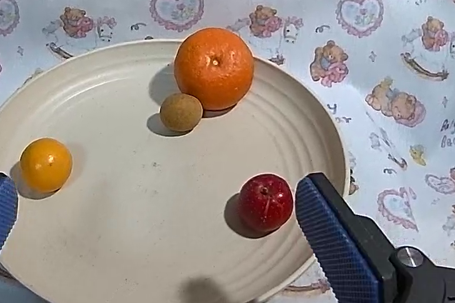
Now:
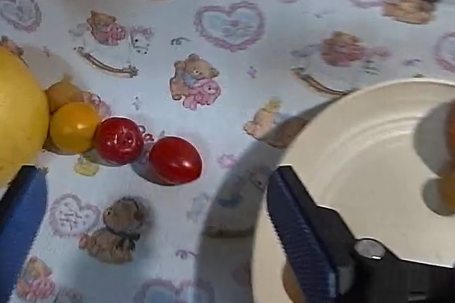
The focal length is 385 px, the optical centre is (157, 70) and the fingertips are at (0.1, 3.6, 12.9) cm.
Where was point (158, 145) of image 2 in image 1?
out of view
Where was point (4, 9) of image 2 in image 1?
out of view
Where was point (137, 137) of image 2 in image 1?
out of view
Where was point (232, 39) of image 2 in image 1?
[1, 25]
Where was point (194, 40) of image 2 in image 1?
out of view
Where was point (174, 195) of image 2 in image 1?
out of view
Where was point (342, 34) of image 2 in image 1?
[71, 9]
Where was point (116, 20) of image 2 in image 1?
out of view
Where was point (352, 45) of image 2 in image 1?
[82, 18]
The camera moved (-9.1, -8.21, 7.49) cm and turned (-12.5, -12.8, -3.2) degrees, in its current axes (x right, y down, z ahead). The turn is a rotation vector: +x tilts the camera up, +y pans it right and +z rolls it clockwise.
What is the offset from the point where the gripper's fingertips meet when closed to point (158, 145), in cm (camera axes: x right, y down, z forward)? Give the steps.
Same point in image 1: out of view, so can't triangulate
Estimated depth: about 19.3 cm
Right of the camera = (x - centre x) * depth / focal length = (158 - 157) * 19.3 / 385 = 0.1 cm
Down from the camera = (y - centre y) * depth / focal length = (145 - 70) * 19.3 / 385 = 3.8 cm
Offset = (right, down, depth) - fingertips = (0.1, 3.8, 19.3) - (0.1, 3.6, 12.9) = (0.0, 0.2, 6.4) cm
Between the fingers? no
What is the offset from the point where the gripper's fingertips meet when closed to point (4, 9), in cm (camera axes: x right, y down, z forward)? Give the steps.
Same point in image 1: out of view, so can't triangulate
Estimated depth: about 23.4 cm
Right of the camera: about -9.9 cm
Down from the camera: about -4.0 cm
Offset = (right, down, depth) - fingertips = (-9.9, -4.0, 23.4) - (0.1, 3.6, 12.9) = (-10.0, -7.6, 10.5) cm
Between the fingers? no
